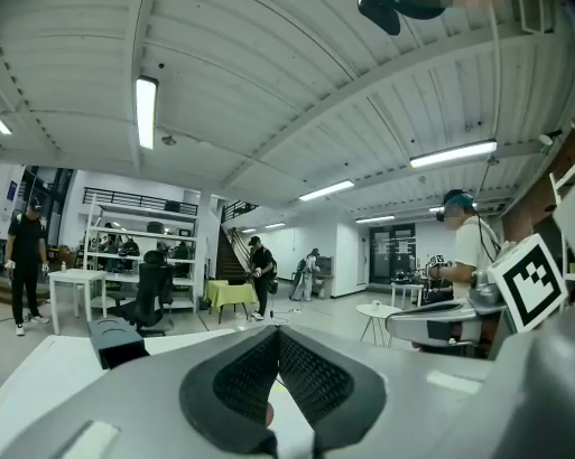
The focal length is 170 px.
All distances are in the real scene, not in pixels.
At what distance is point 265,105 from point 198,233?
268.1cm

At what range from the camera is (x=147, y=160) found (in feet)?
8.595

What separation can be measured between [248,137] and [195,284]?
2852 millimetres

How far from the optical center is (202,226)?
3371 millimetres

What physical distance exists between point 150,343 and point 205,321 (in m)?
2.395

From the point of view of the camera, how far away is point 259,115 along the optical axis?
193.7 centimetres

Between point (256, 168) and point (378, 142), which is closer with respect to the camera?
point (378, 142)

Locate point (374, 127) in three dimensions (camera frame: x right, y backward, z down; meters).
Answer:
(1.172, -1.992, -1.393)

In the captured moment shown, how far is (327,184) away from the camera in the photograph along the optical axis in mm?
3811

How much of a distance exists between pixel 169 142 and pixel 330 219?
4586 mm

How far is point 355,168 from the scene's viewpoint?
3065 mm

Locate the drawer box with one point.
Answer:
(118, 342)

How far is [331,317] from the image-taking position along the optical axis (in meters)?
3.142

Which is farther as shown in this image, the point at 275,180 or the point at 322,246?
the point at 322,246

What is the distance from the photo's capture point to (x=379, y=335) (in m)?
2.259

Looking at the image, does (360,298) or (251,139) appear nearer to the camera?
(251,139)

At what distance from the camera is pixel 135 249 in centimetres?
227.4

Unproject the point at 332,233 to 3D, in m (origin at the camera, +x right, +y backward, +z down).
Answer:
(1.388, -5.163, 0.111)
